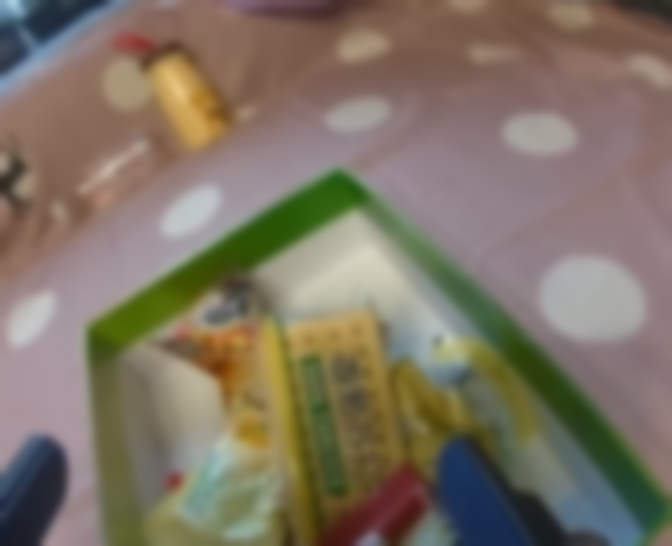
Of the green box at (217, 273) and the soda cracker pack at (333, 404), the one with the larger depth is the green box.
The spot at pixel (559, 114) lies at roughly 44 centimetres from the camera.
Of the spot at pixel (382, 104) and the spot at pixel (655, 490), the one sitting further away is the spot at pixel (382, 104).
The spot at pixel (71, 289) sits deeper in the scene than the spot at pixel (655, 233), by 17 centimetres.
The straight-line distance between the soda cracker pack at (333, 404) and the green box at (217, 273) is 15 centimetres.
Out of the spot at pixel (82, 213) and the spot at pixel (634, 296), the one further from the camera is the spot at pixel (82, 213).
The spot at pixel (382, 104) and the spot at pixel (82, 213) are 39 centimetres apart.
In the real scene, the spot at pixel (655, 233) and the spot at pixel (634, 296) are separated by 6 centimetres, point to point.
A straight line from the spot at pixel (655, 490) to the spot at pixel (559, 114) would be 38 centimetres long.
